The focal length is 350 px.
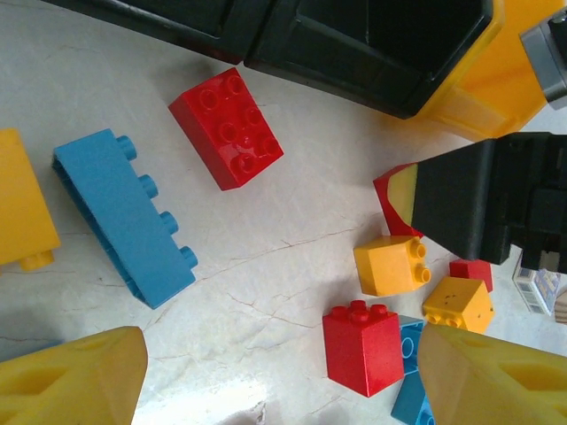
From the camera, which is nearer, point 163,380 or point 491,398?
point 491,398

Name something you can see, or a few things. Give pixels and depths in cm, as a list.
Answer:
- red lego (226, 128): 15.7 cm
- small printed card (536, 287): 34.7 cm
- long blue lego (125, 217): 12.0 cm

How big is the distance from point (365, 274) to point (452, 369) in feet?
0.485

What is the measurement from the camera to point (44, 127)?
0.440 ft

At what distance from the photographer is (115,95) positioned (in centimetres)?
14.9

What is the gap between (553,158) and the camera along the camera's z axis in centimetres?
15.1

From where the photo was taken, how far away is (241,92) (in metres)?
0.159

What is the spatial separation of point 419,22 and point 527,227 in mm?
138

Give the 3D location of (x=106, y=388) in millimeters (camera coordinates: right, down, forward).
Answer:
(-37, 37, 74)

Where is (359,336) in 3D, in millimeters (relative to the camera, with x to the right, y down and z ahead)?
(43, 65, 185)

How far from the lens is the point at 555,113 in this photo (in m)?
0.455

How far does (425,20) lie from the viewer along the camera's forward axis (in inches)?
8.17

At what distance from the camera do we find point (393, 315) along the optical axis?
0.199 meters

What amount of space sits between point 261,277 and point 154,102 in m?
0.102

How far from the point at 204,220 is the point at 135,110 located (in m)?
0.059

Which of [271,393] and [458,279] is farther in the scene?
[458,279]

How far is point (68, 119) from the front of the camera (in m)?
0.139

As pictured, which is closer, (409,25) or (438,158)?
(438,158)
